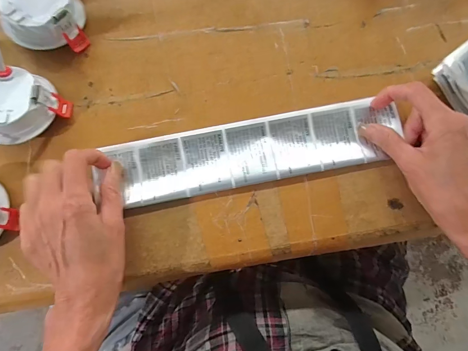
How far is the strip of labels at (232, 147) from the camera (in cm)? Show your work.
Endpoints: (123, 177), (400, 123)
Actual size ≈ 26.7 cm
Apparent size = √((400 − 123)² + (177 − 123)²) = 282 px
Focal length ≈ 310 px
Distance = focal length × actual size / apparent size = 310 × 26.7 / 282 = 29.4 cm
